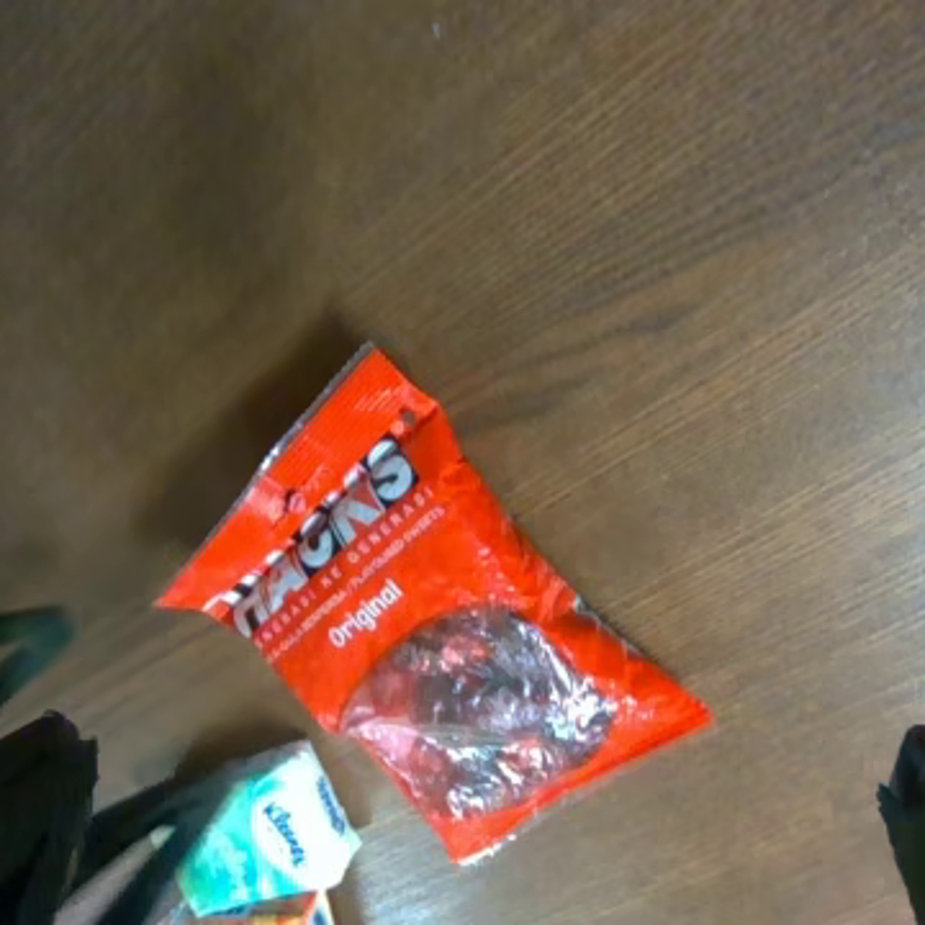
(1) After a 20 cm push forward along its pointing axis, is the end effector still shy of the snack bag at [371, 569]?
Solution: no
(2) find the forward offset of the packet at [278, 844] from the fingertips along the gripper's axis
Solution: 16 cm
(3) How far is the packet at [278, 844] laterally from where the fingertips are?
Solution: 8 cm left
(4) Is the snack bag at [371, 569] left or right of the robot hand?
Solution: left
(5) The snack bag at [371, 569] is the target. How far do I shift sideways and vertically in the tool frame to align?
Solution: 4 cm left and 7 cm down
